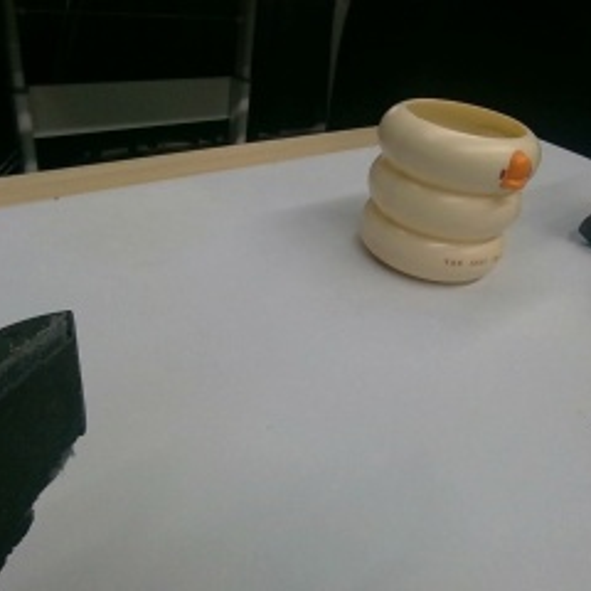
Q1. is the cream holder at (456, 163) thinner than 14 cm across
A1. yes

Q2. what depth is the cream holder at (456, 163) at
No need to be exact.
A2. Seen from the camera, the cream holder at (456, 163) lies at a depth of 0.31 m.

